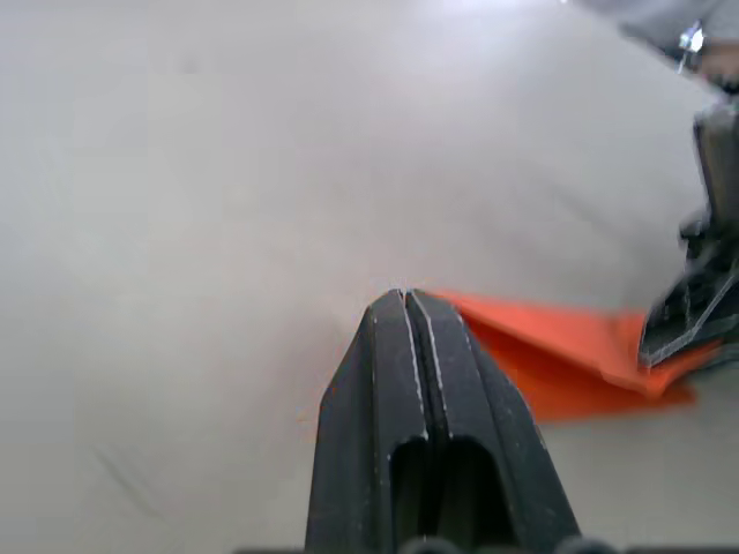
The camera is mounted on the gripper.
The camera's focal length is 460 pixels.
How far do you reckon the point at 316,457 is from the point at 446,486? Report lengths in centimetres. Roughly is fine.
It comes to 2 centimetres.
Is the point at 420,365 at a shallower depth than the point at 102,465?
yes
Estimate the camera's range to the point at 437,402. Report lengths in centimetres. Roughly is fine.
It's roughly 6 centimetres from the lens.
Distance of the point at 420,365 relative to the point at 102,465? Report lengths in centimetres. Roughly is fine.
My estimate is 8 centimetres.
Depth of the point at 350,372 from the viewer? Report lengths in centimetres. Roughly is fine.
Estimated at 7 centimetres.
